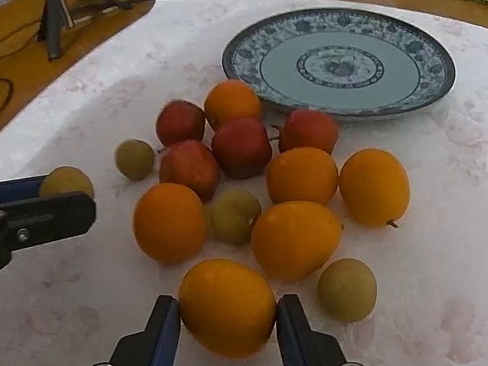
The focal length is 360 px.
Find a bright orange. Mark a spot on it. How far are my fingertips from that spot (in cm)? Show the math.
Where the fingertips would meet: pixel (231, 311), depth ~ 12.9 cm
Bright orange: pixel (169, 223), depth ~ 14.9 cm
Ahead = object depth - fingertip depth = 14.9 - 12.9 = 2.0 cm
Right of the fingertips ~ -2.6 cm
Down from the fingertips ~ -3.2 cm
Straight-line distance = sqrt(ahead**2 + right**2 + down**2) = sqrt(2.0**2 + (-2.6)**2 + (-3.2)**2) = 4.6 cm
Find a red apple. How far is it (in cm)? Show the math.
Position in the image: (240, 142)
Edge pixels: (232, 120), (251, 176)
Apparent span = sqrt((251 - 232)**2 + (176 - 120)**2) = 59 px
Real span ~ 3.1 cm
Distance = focal length * real span / apparent span = 360 * 3.1 / 59 = 18.9 cm
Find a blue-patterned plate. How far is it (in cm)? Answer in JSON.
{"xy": [343, 63], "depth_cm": 24.7}
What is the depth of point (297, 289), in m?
0.151
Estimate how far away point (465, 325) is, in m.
0.123
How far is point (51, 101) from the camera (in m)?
0.306
